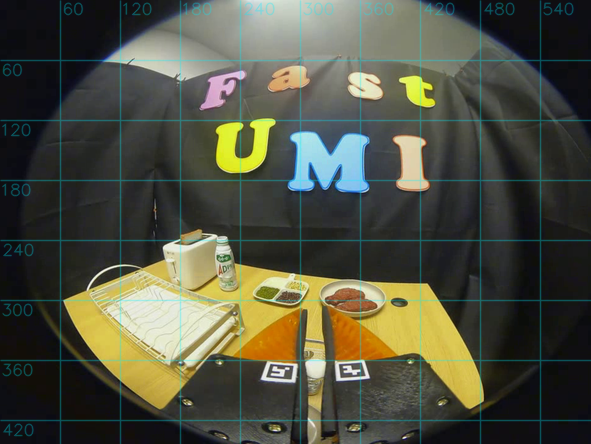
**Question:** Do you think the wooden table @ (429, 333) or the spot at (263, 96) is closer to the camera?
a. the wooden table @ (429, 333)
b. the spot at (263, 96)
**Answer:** a. the wooden table @ (429, 333)

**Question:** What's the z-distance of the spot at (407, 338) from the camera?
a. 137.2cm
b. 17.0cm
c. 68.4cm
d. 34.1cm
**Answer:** d. 34.1cm

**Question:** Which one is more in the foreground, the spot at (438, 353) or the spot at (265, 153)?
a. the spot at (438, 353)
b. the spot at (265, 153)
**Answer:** a. the spot at (438, 353)

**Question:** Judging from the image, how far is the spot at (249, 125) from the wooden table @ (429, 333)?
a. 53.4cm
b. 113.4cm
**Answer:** b. 113.4cm

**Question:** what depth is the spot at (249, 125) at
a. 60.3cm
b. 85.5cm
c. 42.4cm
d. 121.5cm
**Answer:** b. 85.5cm

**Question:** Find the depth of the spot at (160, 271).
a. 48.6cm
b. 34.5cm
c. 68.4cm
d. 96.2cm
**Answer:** c. 68.4cm

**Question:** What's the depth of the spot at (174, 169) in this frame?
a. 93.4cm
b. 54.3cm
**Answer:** a. 93.4cm

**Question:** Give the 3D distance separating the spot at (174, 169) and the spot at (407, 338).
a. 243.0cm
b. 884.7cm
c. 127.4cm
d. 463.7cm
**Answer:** c. 127.4cm

